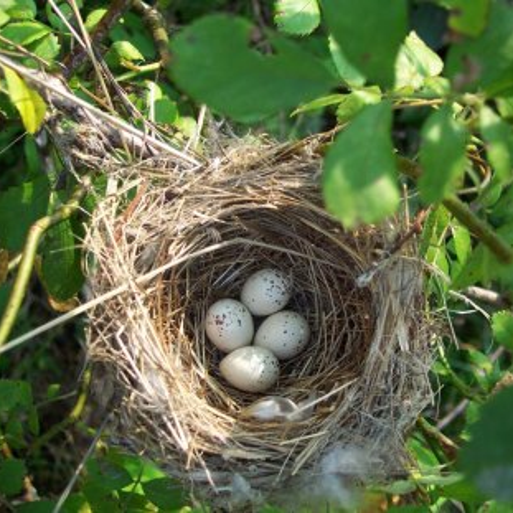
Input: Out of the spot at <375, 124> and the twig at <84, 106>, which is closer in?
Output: spot at <375, 124>
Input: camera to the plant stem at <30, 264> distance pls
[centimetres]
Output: 41.4
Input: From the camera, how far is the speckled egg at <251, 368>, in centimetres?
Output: 51.1
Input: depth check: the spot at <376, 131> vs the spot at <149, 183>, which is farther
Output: spot at <149, 183>
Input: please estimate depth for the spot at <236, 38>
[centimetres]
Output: 31.4
